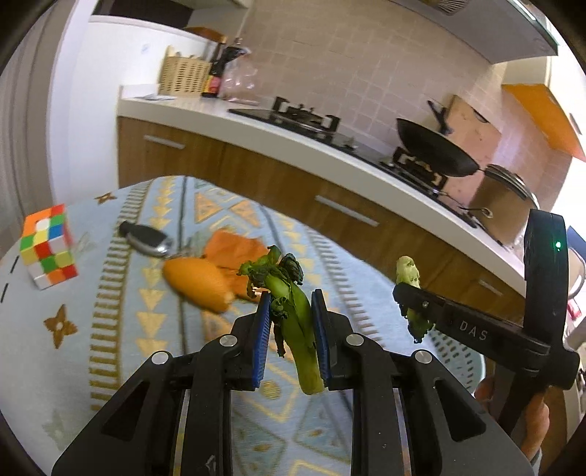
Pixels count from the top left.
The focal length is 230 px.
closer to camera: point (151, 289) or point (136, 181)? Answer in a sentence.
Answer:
Point (151, 289) is the nearer one.
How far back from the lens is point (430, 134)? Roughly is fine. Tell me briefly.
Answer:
Depth: 19 in.
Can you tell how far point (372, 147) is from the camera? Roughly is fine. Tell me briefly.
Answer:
Depth: 35 in.
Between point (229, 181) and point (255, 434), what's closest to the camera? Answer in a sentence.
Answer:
That would be point (255, 434).
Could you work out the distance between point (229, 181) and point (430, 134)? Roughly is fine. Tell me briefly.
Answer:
21 in
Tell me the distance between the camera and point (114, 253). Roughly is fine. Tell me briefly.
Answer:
Approximately 7 in.
